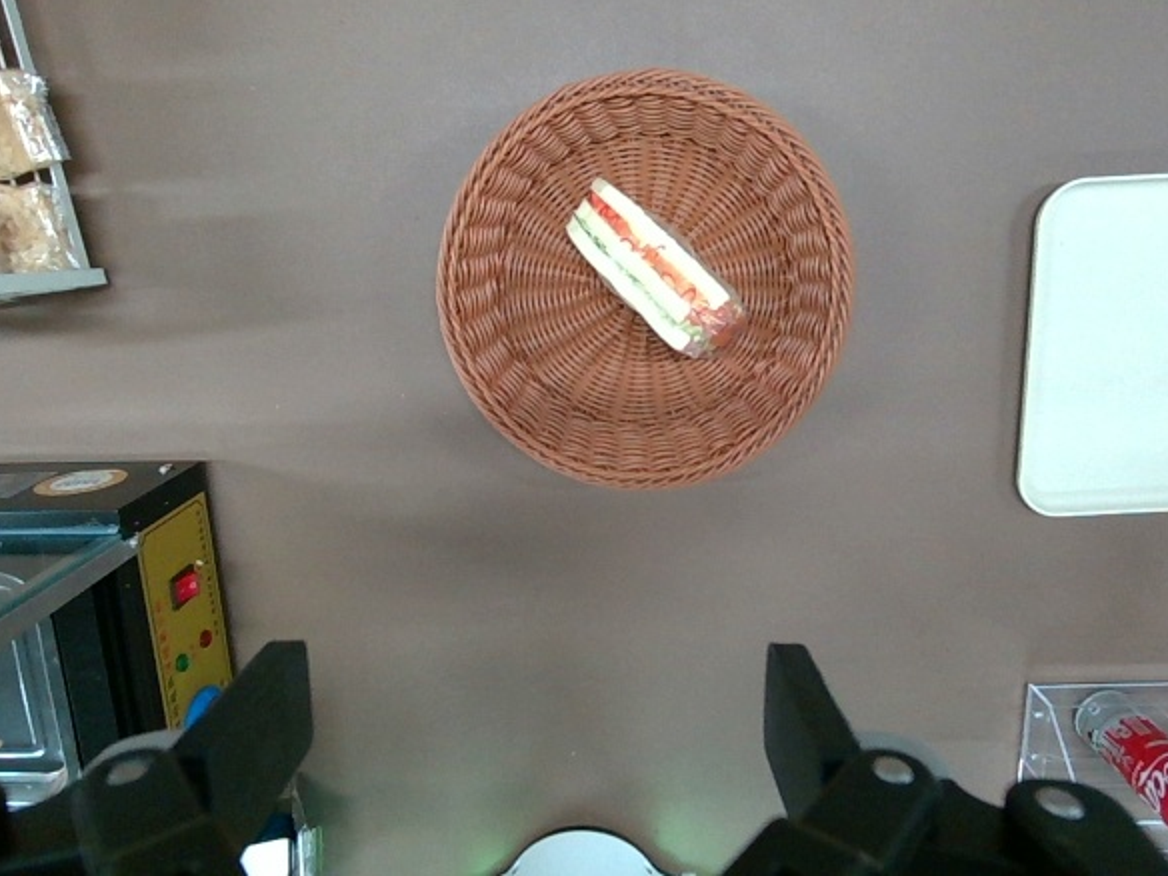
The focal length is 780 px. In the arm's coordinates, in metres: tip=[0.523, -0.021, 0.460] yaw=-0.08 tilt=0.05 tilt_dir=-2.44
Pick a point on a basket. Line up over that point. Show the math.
Basket: pixel (563, 367)
Where the gripper would land: (601, 359)
Error right in the picture: about -0.030 m
Error up in the picture: about -0.005 m
Picture right, in the arm's axes = (cos(yaw), sin(yaw)) = (cos(-0.08), sin(-0.08)) = (0.997, -0.080)
Picture up, in the arm's axes = (-sin(yaw), cos(yaw)) = (0.080, 0.997)
Move = error right * picture right + error up * picture up = -0.030 * (0.997, -0.080) + (-0.005) * (0.080, 0.997) = (-0.030, -0.003) m
New position = tip + move = (0.523, -0.021) + (-0.030, -0.003) = (0.493, -0.024) m
Distance to move = sqrt((-0.030)^2 + (-0.003)^2) = 0.030 m
Lined up before the move (within 0.02 m)? 0.030 >= 0.02, so no
